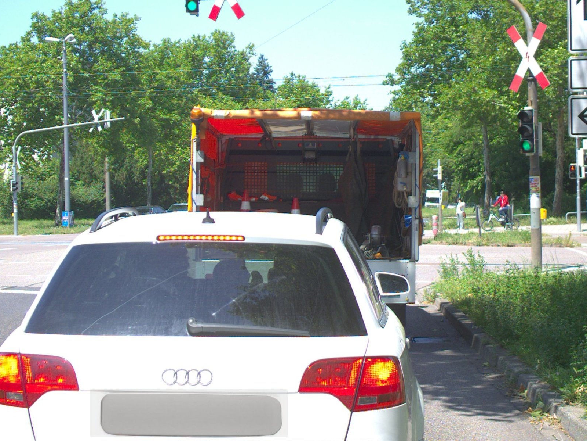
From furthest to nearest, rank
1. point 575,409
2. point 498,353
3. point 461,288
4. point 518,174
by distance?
1. point 518,174
2. point 461,288
3. point 498,353
4. point 575,409

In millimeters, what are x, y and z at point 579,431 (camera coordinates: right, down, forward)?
(1818, 1334, 8027)

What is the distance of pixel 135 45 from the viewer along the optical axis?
260 ft

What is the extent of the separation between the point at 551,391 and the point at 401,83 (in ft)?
202

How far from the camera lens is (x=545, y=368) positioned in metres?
10.1

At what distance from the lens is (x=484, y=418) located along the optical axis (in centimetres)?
873

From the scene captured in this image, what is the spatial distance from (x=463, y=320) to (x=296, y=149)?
9.27 feet

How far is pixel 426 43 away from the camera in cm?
6863

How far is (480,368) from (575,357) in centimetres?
170

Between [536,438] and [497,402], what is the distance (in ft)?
4.55

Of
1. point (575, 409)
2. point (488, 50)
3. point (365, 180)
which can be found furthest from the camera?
point (488, 50)

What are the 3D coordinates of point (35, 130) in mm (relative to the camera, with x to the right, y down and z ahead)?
(-15598, -5374, 75672)

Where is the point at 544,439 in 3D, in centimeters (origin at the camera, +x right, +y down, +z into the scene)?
(159, 138, 800)

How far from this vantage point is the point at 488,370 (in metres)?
11.3

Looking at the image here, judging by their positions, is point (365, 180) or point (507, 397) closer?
point (507, 397)

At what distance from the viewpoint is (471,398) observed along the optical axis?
31.8 ft

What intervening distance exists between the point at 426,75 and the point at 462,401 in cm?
6115

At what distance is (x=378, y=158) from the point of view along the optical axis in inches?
592

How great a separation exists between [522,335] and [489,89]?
50.6 metres

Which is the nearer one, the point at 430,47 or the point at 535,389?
the point at 535,389

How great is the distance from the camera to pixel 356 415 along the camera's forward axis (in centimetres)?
435

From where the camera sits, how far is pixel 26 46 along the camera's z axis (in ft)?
257
